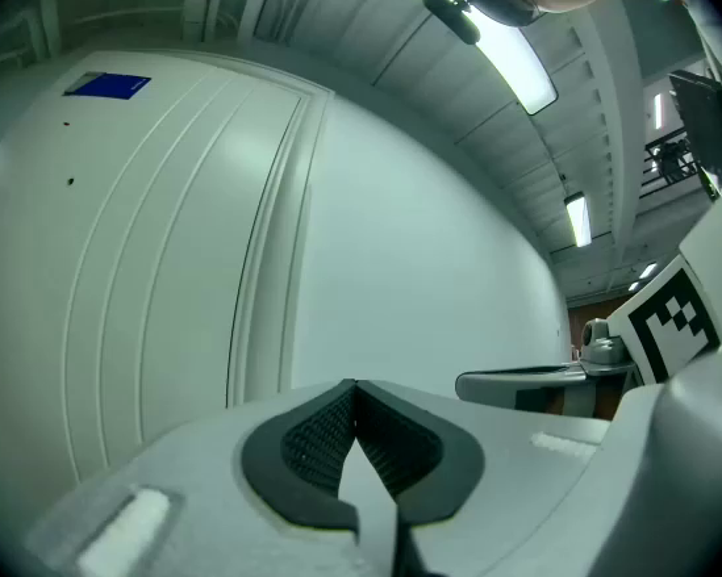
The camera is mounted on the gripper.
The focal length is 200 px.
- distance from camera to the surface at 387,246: 21 inches
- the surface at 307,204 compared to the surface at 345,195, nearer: The surface at 307,204
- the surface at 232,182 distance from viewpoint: 14 inches
